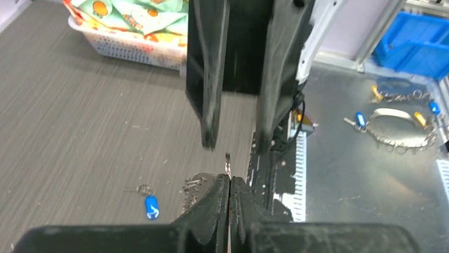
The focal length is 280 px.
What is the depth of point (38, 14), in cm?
78.1
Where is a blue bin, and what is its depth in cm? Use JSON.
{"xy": [425, 45], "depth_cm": 77.4}
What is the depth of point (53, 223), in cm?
48.9
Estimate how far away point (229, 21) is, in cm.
16.9
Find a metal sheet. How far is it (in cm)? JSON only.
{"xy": [375, 186], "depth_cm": 61.9}
